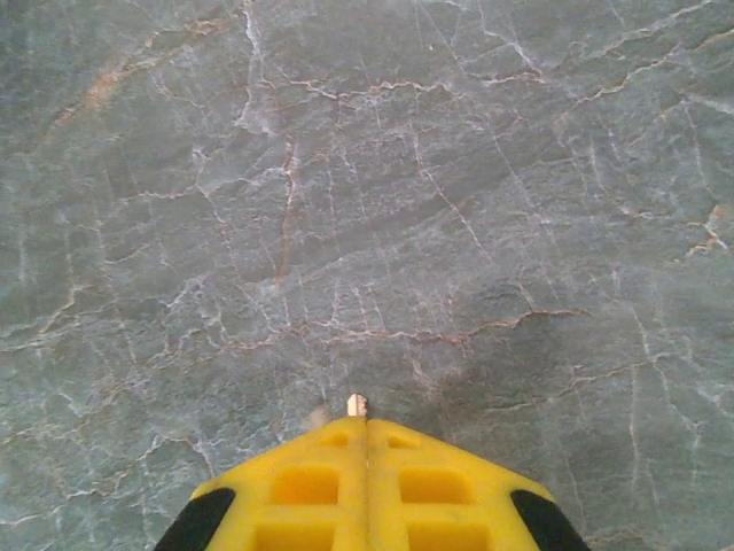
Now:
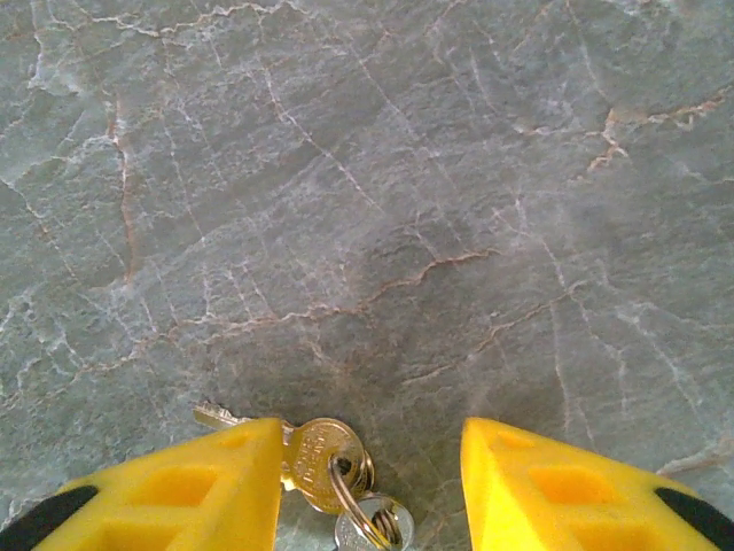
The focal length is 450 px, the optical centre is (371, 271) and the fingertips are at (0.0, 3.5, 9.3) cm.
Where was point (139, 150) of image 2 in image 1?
[304, 183]
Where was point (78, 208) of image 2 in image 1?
[250, 219]
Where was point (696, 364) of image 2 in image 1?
out of view
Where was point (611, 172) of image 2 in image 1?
[709, 260]
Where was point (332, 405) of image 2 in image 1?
[420, 416]
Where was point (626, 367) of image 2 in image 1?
[701, 441]
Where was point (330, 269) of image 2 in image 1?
[440, 301]
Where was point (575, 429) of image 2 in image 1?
[640, 487]
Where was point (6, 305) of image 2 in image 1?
[183, 284]
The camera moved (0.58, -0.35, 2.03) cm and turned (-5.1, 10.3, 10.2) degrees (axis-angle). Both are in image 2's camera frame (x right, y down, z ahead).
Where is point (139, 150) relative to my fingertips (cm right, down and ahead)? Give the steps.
Match in image 1: (304, 183)
Lens distortion: small
Corrected for the turn = (304, 183) rotated by (5.1, -10.3, -10.2) degrees = (196, 157)
Parallax in x = 196 - 139 = 57 px
Pixels from centre = 196 - 371 = -175 px
Depth = (focal length * move right - pixels from centre * move ahead) / parallax = (450 * 0.58 - (-175) * 2.03) / 57 = (261 - (-355.25)) / 57 = 616.25 / 57 = 10.8 cm
Right of the camera = (x - centre x) * depth / focal length = (139 - 371) * 10.8 / 450 = -5.6 cm
Down from the camera = (y - centre y) * depth / focal length = (150 - 271) * 10.8 / 450 = -2.9 cm
Offset = (right, down, depth) - fingertips = (-5.6, -2.9, 10.8) - (0.0, 3.5, 9.3) = (-5.6, -6.4, 1.5) cm
If I closed now, would that point be between the fingertips? no
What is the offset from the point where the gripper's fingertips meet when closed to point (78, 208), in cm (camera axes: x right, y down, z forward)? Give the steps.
Match in image 1: (250, 219)
Lens distortion: small
Corrected for the turn = (250, 219) rotated by (5.1, -10.3, -10.2) degrees = (144, 205)
Parallax in x = 144 - 78 = 66 px
Pixels from centre = 144 - 371 = -227 px
Depth = (focal length * move right - pixels from centre * move ahead) / parallax = (450 * 0.58 - (-227) * 2.03) / 66 = (261 - (-460.81)) / 66 = 721.81 / 66 = 10.9 cm
Right of the camera = (x - centre x) * depth / focal length = (78 - 371) * 10.9 / 450 = -7.1 cm
Down from the camera = (y - centre y) * depth / focal length = (208 - 271) * 10.9 / 450 = -1.5 cm
Offset = (right, down, depth) - fingertips = (-7.1, -1.5, 10.9) - (0.0, 3.5, 9.3) = (-7.1, -5.0, 1.6) cm
If I closed now, would that point be between the fingertips? no
